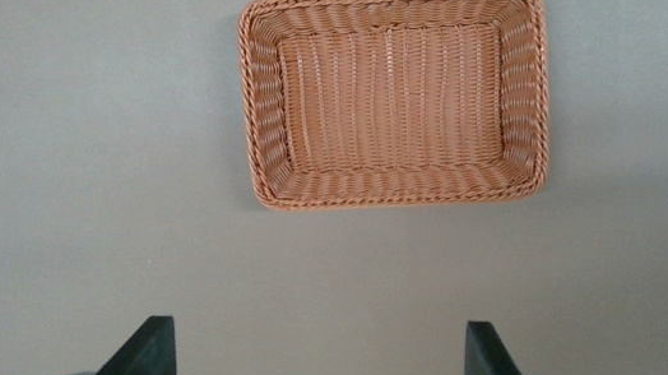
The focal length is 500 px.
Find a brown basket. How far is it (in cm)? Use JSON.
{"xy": [389, 97], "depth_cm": 61.9}
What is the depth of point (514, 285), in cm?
65.3
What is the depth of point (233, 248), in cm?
65.5
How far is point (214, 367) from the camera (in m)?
0.68
